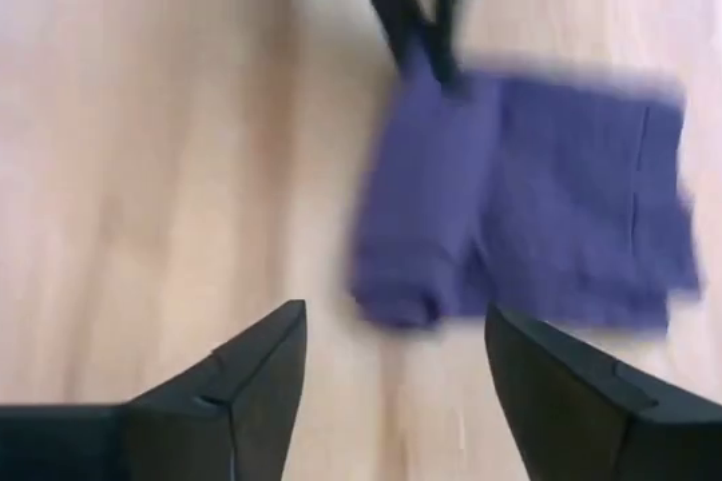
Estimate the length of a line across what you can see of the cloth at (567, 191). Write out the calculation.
Real size ≈ 13.9 cm
Edge pixels: (366, 190), (677, 192)
Size in the image = √((677 − 366)² + (192 − 190)²) = 311 px
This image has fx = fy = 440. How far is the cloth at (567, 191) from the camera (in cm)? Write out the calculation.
Depth = focal length × real size ÷ size in the image = 440 × 13.9 ÷ 311 = 19.7 cm
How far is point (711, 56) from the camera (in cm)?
21.7
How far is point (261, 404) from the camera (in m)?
0.07
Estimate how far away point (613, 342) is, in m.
0.17
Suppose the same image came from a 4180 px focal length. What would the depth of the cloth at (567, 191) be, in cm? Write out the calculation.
Depth = focal length × real size ÷ size in the image = 4180 × 13.9 ÷ 311 = 186.8 cm
